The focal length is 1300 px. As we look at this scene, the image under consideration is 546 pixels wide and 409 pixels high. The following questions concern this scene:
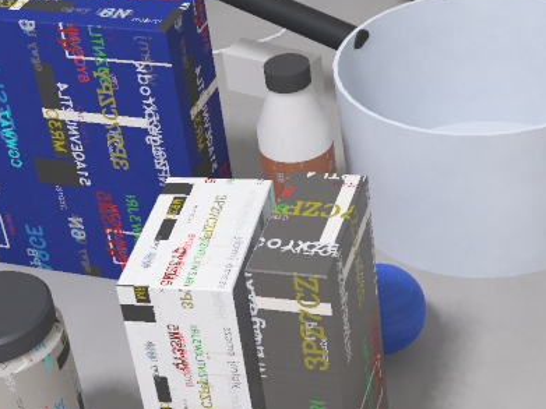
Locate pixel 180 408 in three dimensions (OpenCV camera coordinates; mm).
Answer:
(-49, 108, 690)

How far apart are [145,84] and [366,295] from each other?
0.210 meters

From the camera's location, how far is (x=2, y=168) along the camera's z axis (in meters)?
0.887

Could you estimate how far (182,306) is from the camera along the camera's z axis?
64.6 cm

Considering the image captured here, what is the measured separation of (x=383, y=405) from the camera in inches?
29.54

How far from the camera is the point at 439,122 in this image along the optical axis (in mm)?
1019

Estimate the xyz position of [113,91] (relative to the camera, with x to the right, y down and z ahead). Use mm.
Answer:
(-100, -71, 812)

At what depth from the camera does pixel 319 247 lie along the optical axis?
24.59 inches

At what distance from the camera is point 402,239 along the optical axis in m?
0.879

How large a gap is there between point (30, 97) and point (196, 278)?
0.253 m

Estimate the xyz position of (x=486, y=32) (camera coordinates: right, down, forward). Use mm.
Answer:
(161, -129, 977)

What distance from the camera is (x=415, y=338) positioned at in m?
0.805

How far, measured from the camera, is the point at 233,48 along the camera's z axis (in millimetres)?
1098

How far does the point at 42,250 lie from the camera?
0.922m
